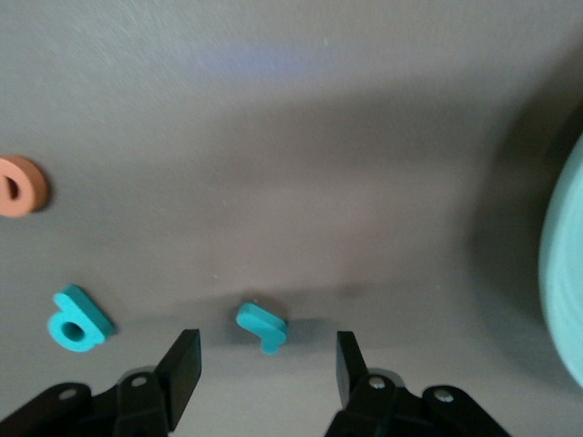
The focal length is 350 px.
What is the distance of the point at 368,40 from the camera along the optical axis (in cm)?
12.4

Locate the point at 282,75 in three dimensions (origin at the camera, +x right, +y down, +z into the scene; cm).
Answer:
(-0.4, -5.3, 12.9)

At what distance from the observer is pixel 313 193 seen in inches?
5.72

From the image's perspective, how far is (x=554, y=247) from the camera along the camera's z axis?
118mm

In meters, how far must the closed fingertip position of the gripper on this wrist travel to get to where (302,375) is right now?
0.03

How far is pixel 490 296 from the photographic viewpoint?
6.16 inches

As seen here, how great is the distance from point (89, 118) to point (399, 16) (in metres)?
0.12

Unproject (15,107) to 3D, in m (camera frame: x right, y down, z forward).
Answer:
(-0.110, -0.045, 0.139)

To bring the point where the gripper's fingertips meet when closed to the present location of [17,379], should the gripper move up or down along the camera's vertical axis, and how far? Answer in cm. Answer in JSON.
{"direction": "down", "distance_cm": 2.8}

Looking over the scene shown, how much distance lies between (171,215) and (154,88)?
5.1 centimetres

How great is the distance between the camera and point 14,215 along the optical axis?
14.7 centimetres

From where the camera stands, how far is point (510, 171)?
136 millimetres

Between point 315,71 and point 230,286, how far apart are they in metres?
0.10

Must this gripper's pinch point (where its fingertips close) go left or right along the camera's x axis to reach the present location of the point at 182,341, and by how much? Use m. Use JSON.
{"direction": "left", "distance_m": 0.034}

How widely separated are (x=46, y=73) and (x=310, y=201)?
0.11m

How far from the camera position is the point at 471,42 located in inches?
4.81

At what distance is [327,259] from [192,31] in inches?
4.08

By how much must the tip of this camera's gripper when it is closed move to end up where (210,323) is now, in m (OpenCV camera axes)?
(-0.030, -0.009, 0.008)

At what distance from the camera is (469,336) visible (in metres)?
0.17

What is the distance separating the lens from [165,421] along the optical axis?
0.295ft

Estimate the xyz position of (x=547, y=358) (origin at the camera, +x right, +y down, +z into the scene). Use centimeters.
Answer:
(12.1, 6.6, 16.6)

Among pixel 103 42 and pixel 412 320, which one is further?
pixel 412 320

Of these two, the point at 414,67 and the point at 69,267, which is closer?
the point at 414,67

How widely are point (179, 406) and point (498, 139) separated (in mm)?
155
